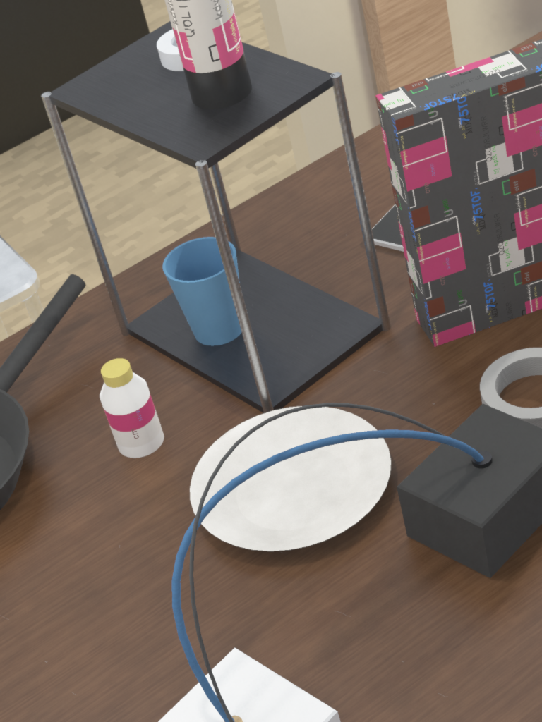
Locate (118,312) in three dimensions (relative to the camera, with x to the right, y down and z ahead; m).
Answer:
(-0.172, -0.054, 1.730)

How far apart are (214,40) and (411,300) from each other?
41.3cm

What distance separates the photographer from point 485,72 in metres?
1.481

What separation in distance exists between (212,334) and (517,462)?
433 mm

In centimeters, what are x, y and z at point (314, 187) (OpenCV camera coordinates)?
(5.4, -21.6, 190.8)

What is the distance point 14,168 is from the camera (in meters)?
3.986

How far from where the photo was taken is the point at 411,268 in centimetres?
160.1

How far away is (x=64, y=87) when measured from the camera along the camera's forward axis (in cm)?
156.4

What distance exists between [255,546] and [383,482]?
13.7 centimetres

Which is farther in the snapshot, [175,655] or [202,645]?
[175,655]

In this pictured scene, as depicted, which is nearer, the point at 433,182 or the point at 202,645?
the point at 202,645

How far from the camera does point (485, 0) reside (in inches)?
117.10

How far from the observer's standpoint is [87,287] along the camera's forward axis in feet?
11.488

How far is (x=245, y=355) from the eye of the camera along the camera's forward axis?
1664 millimetres

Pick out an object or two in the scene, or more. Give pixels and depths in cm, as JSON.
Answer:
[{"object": "plate", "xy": [295, 484], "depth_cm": 150.2}, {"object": "bottle", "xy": [130, 410], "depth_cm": 154.6}]

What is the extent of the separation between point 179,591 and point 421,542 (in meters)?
0.291

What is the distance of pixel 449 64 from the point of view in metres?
2.935

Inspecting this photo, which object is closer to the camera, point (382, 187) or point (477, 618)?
point (477, 618)
